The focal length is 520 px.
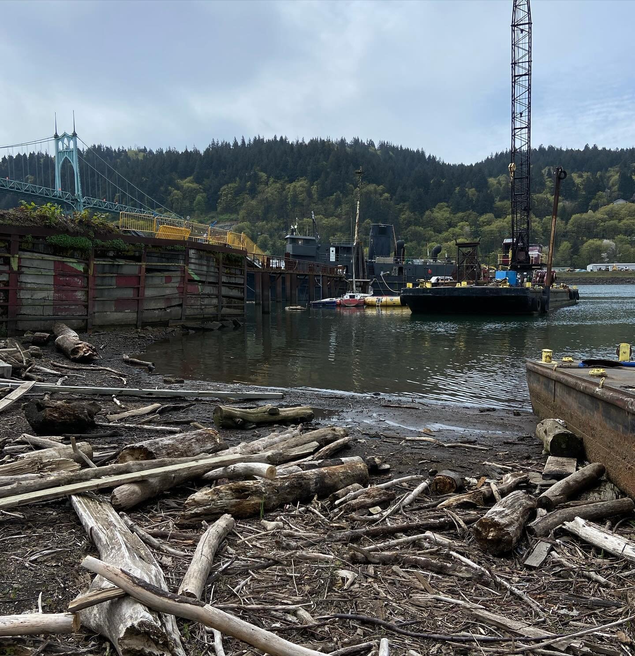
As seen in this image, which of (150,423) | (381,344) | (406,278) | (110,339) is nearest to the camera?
(150,423)

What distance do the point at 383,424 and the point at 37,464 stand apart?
610 cm

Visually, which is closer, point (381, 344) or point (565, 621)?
point (565, 621)

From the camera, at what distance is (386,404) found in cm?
1152

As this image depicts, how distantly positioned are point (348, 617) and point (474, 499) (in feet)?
7.53

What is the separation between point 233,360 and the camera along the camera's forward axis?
18.0 metres

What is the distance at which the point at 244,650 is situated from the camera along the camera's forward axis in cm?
288

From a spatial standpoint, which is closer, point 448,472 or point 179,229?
point 448,472

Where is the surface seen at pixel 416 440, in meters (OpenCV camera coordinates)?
(1.55, 1.77, 8.22)

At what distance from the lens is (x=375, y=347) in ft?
76.1

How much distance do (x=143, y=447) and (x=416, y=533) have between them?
2856mm

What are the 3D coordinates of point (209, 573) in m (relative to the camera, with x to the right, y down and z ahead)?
(-0.75, 1.70, 3.62)

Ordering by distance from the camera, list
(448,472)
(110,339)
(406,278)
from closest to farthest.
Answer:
1. (448,472)
2. (110,339)
3. (406,278)

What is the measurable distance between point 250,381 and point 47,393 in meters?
5.75

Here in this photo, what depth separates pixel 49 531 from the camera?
4.15m

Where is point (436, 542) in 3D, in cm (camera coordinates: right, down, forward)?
(97, 175, 427)

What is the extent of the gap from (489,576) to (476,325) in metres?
33.3

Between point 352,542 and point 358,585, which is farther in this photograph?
point 352,542

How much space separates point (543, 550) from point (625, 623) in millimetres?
933

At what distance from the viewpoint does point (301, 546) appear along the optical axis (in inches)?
164

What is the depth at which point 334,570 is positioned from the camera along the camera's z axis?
3.79 metres

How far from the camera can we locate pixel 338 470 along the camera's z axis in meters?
5.61

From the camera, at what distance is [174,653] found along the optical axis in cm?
266
